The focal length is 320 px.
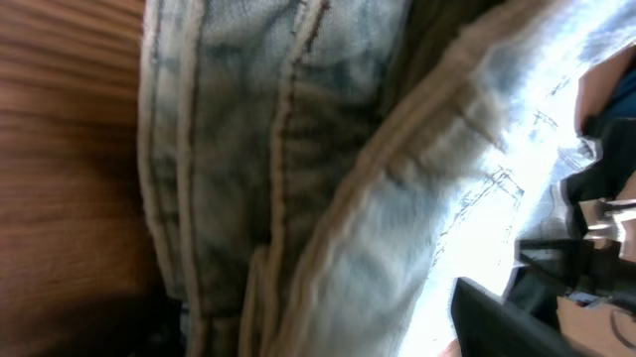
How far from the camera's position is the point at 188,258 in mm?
86

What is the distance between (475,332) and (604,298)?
40.0 cm

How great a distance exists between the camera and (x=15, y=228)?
66 millimetres

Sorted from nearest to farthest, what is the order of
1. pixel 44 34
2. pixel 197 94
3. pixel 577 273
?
pixel 44 34
pixel 197 94
pixel 577 273

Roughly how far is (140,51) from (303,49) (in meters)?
0.041

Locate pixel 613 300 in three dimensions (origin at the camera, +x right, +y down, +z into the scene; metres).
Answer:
(0.322, 0.134, 0.349)

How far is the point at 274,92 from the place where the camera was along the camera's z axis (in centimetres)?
9.0

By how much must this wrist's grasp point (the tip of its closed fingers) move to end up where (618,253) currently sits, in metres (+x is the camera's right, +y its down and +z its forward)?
(0.336, 0.050, 0.262)

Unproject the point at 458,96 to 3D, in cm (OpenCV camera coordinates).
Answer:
(3.8, -2.3, 8.9)

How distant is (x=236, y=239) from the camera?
92 millimetres

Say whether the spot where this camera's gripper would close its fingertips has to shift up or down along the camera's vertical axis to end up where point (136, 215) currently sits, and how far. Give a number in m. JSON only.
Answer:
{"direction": "up", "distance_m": 0.024}

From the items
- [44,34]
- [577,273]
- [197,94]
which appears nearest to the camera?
[44,34]

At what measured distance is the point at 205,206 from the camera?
0.086 meters

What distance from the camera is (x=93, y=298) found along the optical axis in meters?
0.082

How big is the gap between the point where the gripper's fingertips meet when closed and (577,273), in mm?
408

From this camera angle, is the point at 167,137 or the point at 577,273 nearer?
the point at 167,137

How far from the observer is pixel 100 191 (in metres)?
0.074

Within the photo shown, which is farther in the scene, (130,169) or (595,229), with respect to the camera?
(595,229)

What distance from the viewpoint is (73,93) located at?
64 mm

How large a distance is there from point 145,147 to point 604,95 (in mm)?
686

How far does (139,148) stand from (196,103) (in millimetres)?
17

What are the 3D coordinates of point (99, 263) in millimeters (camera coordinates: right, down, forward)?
(-55, 21, 79)

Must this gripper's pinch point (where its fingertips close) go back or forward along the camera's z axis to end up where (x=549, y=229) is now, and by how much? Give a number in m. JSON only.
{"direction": "forward", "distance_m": 0.307}

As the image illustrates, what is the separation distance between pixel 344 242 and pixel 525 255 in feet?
1.374

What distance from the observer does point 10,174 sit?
0.203 ft

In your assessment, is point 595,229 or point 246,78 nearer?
point 246,78

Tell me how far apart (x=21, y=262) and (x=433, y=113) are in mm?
104
